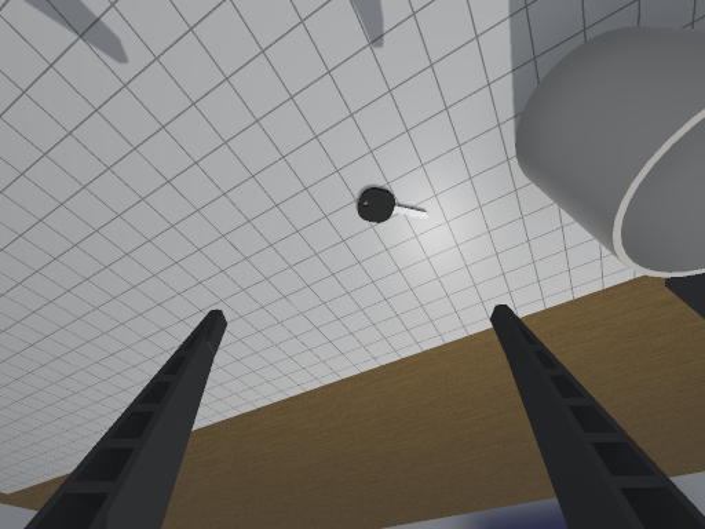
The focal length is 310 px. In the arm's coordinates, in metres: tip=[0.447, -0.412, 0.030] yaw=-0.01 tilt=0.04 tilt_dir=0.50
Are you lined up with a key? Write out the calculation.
Key: pixel (383, 205)
Where the gripper would land: (350, 193)
Error right in the image: about 0.022 m
Error up in the image: about -0.009 m
Image right, in the arm's axes = (cos(yaw), sin(yaw)) = (cos(-0.01), sin(-0.01)) = (1.000, -0.010)
Image up, in the arm's axes = (-sin(yaw), cos(yaw)) = (0.010, 1.000)
Move = error right * image right + error up * image up = 0.022 * (1.000, -0.010) + (-0.009) * (0.010, 1.000) = (0.022, -0.009) m
New position = tip + move = (0.447, -0.412) + (0.022, -0.009) = (0.469, -0.421) m
Distance to move = sqrt(0.022^2 + (-0.009)^2) = 0.024 m
Lined up (within 0.02 m)? 0.024 >= 0.02, so no
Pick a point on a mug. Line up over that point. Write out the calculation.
Mug: pixel (618, 139)
Where the gripper would land: (350, 193)
Error right in the image: about 0.103 m
Error up in the image: about 0.054 m
Image right, in the arm's axes = (cos(yaw), sin(yaw)) = (cos(-0.01), sin(-0.01)) = (1.000, -0.010)
Image up, in the arm's axes = (-sin(yaw), cos(yaw)) = (0.010, 1.000)
Move = error right * image right + error up * image up = 0.103 * (1.000, -0.010) + 0.054 * (0.010, 1.000) = (0.104, 0.053) m
New position = tip + move = (0.447, -0.412) + (0.104, 0.053) = (0.551, -0.359) m
Distance to move = sqrt(0.104^2 + 0.053^2) = 0.117 m
Lined up before the move (within 0.02 m)? 0.117 >= 0.02, so no
